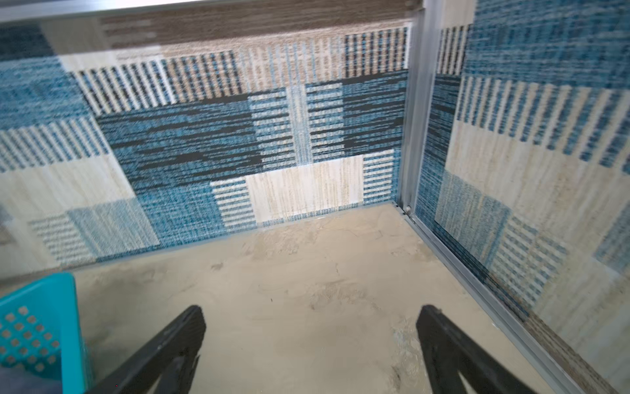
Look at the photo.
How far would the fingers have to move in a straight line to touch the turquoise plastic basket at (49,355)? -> I'd put it at 401 millimetres.
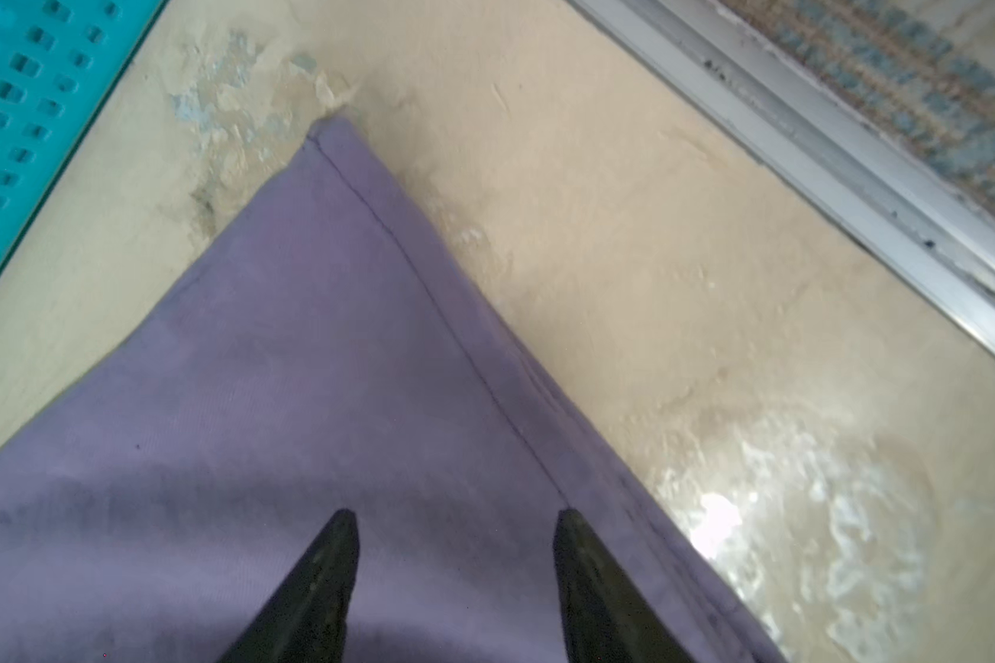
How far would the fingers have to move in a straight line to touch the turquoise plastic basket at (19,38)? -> I'd put it at 206 millimetres.
